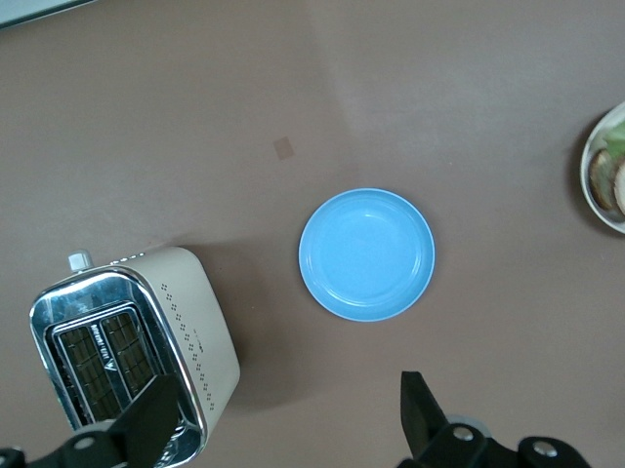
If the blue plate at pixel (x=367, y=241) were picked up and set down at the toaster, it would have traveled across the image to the left.
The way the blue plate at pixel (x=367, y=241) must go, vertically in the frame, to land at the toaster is down.
